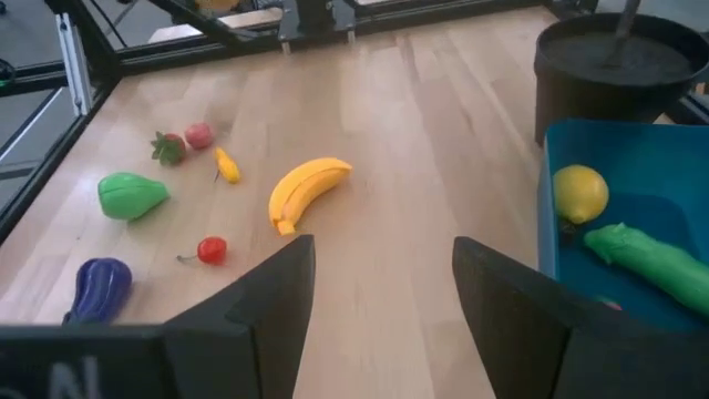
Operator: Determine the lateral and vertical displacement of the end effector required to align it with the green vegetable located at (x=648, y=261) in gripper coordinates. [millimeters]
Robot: right: 194, down: 72
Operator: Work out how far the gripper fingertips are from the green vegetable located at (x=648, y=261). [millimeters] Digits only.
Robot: 238
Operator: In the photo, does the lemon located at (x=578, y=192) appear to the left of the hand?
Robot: no
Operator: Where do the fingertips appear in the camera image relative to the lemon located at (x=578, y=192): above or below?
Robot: below
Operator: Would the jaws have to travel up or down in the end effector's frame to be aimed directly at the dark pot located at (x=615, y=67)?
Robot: up
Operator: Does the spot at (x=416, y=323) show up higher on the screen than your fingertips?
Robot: no
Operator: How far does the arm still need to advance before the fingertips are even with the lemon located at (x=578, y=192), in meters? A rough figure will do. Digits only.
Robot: 0.16
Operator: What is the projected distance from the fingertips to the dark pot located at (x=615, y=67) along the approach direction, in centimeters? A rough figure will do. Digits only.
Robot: 22
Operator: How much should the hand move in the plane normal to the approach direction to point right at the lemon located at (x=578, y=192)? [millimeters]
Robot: right: 162, down: 37
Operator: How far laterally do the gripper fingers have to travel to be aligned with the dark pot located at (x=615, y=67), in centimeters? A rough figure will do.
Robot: right: 20
